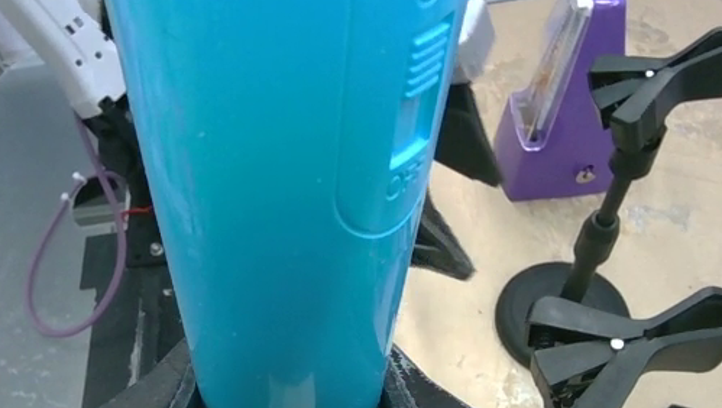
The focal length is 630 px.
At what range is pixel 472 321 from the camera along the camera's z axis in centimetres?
56.3

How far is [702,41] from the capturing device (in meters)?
0.336

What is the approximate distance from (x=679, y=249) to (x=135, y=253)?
51.9cm

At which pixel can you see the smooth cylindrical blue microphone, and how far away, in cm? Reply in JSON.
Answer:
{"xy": [284, 198], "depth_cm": 6.8}

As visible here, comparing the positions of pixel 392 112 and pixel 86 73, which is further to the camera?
pixel 86 73

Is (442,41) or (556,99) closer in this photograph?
(442,41)

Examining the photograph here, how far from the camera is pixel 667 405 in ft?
1.665

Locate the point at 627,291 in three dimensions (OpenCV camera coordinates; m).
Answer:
(0.233, 0.078, 0.572)

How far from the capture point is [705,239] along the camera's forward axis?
602 millimetres

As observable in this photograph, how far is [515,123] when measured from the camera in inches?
24.36

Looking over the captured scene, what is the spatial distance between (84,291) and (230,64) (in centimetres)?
61.3

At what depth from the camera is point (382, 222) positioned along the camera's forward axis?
7.5cm

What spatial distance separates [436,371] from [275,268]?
1.602 ft

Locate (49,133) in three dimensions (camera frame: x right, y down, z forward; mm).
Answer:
(-381, -87, 744)

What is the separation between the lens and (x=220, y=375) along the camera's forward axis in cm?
9.0

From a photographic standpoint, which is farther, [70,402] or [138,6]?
[70,402]

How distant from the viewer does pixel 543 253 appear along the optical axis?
0.602m

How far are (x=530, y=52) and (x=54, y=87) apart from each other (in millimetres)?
594
